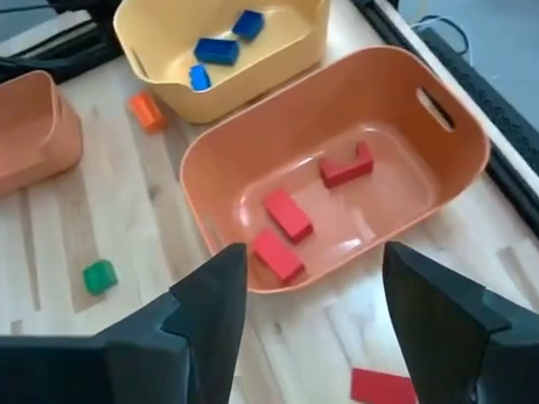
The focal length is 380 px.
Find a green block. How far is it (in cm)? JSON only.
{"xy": [100, 279], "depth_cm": 46.6}
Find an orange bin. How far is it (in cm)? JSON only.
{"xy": [376, 101], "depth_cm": 46.1}
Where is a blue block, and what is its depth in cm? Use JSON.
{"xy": [217, 51], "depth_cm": 57.1}
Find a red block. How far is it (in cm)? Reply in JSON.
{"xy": [289, 217], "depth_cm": 43.6}
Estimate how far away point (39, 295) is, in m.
0.493
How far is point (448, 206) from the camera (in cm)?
44.0
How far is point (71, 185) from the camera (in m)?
0.557
